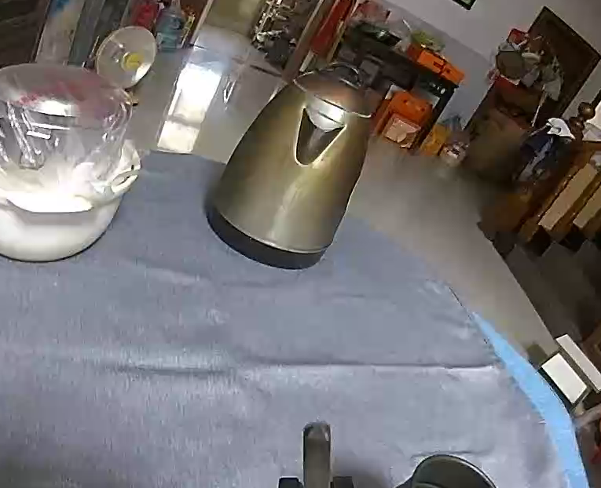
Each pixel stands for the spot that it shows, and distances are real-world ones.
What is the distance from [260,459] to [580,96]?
18.735 feet

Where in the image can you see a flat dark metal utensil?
[318, 449]

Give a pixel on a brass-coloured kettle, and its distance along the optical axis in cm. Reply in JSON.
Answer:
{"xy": [293, 175], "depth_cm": 49.2}

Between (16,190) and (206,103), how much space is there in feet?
8.937

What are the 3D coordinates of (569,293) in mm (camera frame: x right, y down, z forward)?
(1612, 219, 2579)

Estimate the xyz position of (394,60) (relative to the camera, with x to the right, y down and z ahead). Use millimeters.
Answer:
(780, -1619, 3919)

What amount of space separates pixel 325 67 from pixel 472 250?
251.4 centimetres

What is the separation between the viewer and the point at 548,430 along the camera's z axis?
477 millimetres

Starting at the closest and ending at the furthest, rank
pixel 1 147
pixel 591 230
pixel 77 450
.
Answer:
pixel 77 450, pixel 1 147, pixel 591 230

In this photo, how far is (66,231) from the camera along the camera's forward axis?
37.4 centimetres

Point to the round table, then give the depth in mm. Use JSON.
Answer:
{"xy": [152, 316], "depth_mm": 381}

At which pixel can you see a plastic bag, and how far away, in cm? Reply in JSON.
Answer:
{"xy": [42, 183], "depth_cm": 33.5}

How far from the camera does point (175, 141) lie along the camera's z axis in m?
2.218

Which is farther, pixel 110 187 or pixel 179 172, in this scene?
pixel 179 172

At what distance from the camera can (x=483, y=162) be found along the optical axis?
15.171ft

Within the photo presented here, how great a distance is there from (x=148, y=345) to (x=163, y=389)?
0.142ft

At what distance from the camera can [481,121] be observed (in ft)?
15.451

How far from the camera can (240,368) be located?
0.375m

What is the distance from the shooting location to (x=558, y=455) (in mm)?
445

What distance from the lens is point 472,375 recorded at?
52.4 cm

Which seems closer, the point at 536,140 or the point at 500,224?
the point at 536,140
